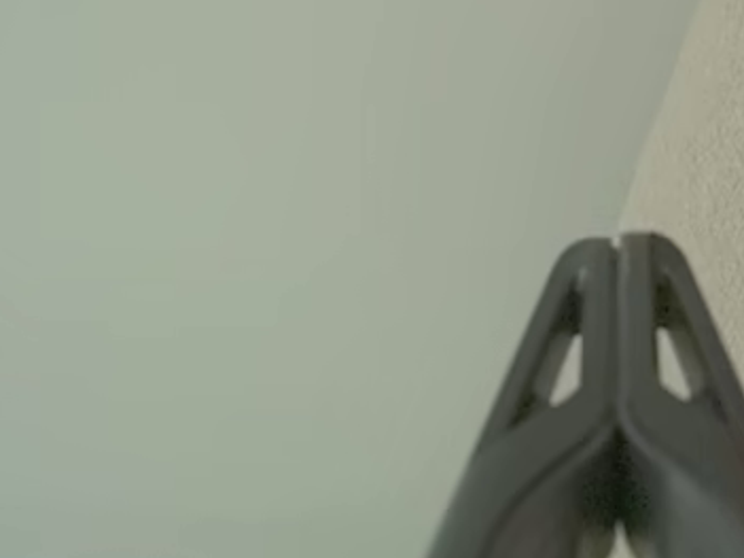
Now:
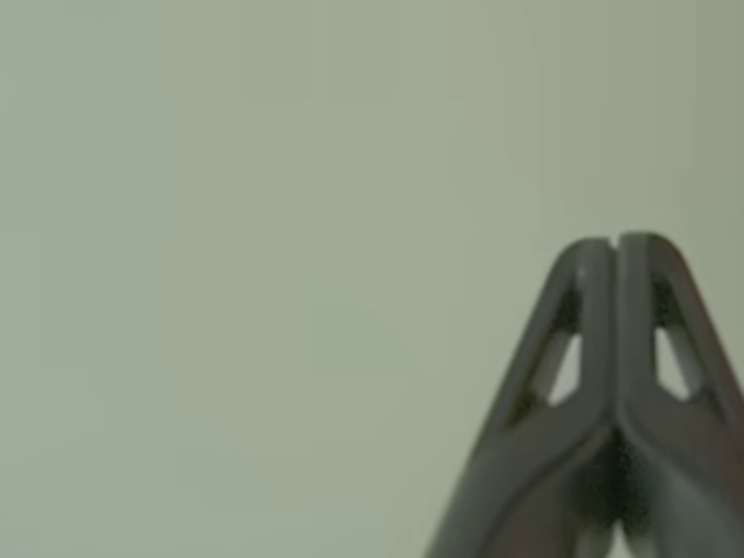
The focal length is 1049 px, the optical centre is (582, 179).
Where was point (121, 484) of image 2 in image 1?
out of view
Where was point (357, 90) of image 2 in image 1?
out of view
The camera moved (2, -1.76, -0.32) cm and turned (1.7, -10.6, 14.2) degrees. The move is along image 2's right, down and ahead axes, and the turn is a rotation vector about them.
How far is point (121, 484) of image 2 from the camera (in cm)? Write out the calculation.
Same point in image 1: out of view, so can't triangulate
Estimated depth ~ 101.1 cm
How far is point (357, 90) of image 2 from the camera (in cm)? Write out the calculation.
Same point in image 1: out of view, so can't triangulate
Estimated depth ~ 83.6 cm
